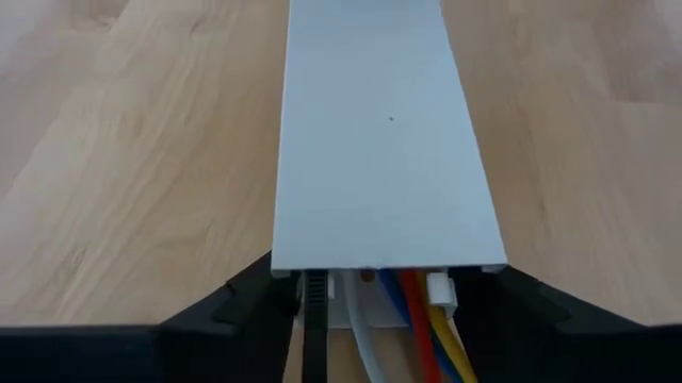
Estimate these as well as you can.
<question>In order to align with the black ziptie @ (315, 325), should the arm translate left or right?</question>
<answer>Left.</answer>
